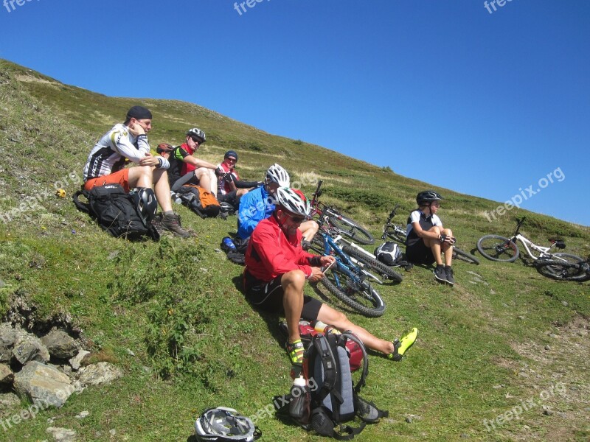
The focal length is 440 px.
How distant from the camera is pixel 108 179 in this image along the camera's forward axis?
23.0ft

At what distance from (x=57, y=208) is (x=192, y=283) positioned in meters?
2.59

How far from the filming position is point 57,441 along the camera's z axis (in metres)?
3.57

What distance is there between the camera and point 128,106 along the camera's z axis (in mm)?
60094

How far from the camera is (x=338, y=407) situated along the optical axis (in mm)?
4371

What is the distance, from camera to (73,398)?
398 centimetres

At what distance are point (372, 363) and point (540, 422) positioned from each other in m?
2.06

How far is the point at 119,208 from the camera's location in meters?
6.60

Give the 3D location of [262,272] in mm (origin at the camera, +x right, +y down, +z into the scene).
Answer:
(-451, 714, 5988)

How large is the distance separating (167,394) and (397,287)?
5.91m

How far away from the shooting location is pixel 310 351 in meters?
4.61

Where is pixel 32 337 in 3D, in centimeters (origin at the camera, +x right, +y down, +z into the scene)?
(-255, 113, 423)

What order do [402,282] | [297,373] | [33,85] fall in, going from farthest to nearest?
1. [33,85]
2. [402,282]
3. [297,373]

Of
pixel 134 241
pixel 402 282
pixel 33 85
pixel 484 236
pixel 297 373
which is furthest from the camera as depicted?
pixel 33 85

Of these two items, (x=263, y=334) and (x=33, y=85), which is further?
(x=33, y=85)

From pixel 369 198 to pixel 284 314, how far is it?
1515cm

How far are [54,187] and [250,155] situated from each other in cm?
3491

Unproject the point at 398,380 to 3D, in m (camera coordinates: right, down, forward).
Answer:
(1.37, 2.11, 5.76)

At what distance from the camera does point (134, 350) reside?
180 inches

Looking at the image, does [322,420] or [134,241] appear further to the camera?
[134,241]

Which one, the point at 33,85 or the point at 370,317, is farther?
the point at 33,85

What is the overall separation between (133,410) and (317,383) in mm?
1788

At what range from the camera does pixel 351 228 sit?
12305 millimetres
